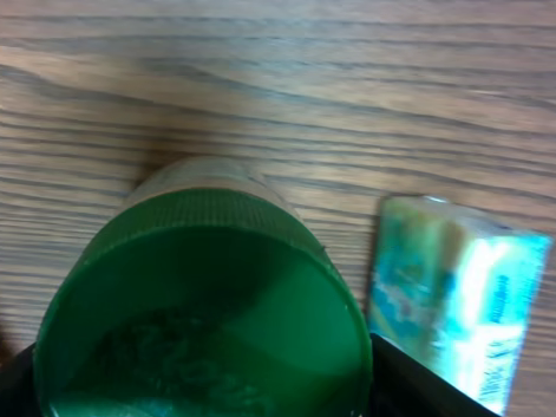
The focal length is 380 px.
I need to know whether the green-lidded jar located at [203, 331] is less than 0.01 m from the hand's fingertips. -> No
